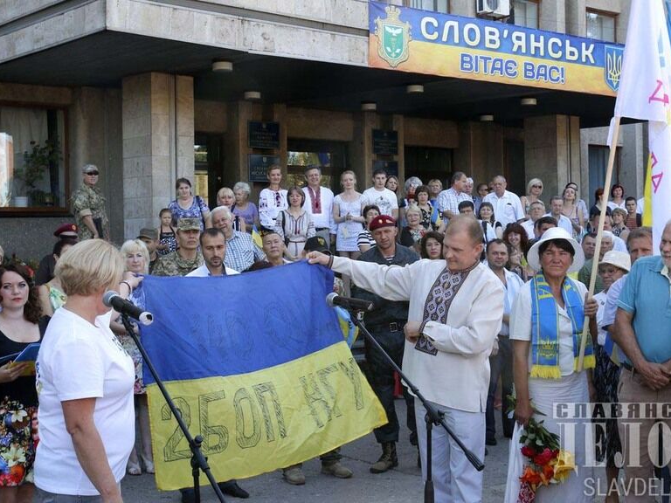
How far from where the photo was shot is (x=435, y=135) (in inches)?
836

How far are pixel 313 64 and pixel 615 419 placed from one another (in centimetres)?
897

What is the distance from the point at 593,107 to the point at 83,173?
11.9 m

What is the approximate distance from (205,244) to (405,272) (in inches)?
76.2

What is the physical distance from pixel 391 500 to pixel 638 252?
9.05ft

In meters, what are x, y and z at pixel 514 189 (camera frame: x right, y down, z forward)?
(4.85, -1.67, 22.98)

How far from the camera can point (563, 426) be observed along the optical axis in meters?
5.38

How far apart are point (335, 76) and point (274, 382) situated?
9.93 meters

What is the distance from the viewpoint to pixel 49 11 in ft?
38.9

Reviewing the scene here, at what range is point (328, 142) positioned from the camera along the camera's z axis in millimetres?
19562

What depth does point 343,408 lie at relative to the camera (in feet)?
19.3

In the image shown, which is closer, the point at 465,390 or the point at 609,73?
the point at 465,390

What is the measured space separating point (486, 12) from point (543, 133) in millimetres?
3564

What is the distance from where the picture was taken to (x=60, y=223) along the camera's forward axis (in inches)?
598

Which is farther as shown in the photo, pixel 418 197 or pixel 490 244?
pixel 418 197

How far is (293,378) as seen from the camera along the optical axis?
5.73 meters

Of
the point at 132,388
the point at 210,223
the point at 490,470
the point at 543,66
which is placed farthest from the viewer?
the point at 543,66

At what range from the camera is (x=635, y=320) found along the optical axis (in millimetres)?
5494

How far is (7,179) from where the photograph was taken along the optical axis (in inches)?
588

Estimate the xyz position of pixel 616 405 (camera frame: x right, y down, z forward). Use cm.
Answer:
(195, 107, 587)

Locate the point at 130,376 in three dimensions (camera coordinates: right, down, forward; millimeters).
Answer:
(-864, 529, 3570)

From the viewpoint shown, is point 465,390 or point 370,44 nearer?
point 465,390

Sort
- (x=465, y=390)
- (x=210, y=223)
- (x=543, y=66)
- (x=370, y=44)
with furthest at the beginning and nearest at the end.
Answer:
(x=543, y=66), (x=370, y=44), (x=210, y=223), (x=465, y=390)
